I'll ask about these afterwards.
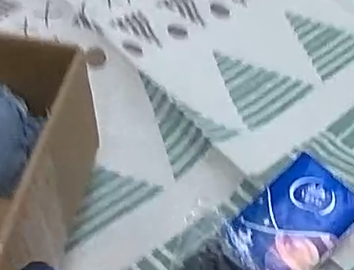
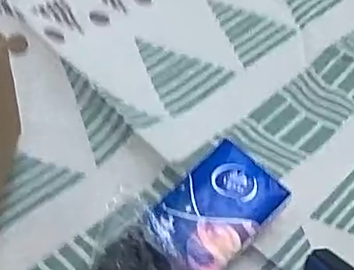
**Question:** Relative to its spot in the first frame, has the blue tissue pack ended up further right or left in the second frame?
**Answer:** left

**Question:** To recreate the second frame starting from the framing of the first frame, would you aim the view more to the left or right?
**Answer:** right

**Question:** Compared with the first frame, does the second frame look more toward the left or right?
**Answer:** right

